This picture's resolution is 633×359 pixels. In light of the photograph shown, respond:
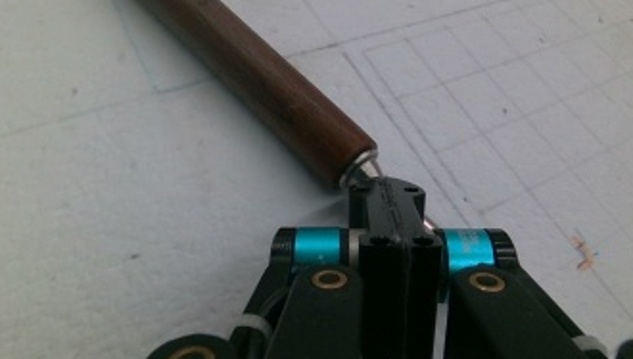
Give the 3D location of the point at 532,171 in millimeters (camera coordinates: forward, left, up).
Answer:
(130, -70, 2)

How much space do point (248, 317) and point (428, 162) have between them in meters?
0.081

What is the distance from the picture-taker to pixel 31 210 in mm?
110

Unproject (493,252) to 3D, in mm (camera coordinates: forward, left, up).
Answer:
(77, -34, -14)

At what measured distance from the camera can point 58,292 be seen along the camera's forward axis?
99 mm

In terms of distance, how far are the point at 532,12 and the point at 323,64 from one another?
101 mm

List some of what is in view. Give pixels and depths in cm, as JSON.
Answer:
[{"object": "wooden handle", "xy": [246, 70], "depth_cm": 10.9}]

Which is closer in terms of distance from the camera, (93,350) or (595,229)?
(93,350)

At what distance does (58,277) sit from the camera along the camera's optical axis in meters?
0.101

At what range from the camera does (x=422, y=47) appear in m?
0.157

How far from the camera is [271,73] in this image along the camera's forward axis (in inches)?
4.17

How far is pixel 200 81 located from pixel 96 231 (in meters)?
0.057

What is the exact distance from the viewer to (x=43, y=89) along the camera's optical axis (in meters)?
0.130

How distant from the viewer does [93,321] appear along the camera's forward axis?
9.7 cm

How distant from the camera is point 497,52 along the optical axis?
0.523ft

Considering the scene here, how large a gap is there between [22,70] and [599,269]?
182 millimetres

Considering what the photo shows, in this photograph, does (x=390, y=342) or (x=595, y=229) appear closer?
(x=390, y=342)

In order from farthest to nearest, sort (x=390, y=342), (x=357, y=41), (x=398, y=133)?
(x=357, y=41)
(x=398, y=133)
(x=390, y=342)
